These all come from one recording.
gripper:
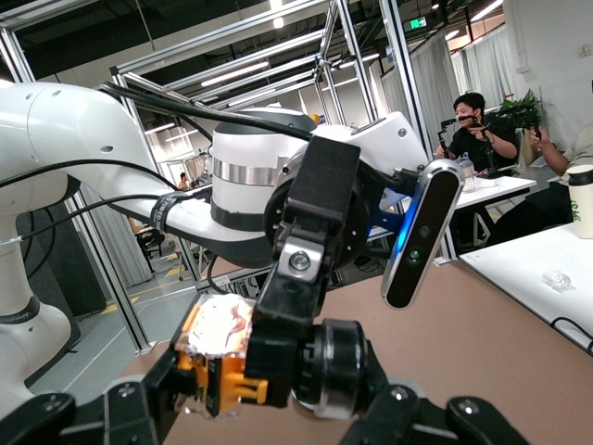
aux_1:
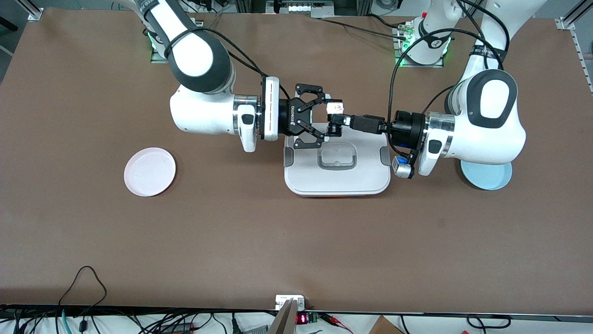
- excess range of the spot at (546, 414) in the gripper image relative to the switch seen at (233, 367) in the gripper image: 47 cm.
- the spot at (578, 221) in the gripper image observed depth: 111 cm.
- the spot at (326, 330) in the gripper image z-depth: 13 cm.
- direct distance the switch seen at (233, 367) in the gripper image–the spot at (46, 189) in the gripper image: 43 cm.
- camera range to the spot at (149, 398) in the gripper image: 11 cm.
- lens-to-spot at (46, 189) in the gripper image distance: 43 cm.
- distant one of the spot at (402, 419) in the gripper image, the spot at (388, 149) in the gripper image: The spot at (388, 149) in the gripper image.
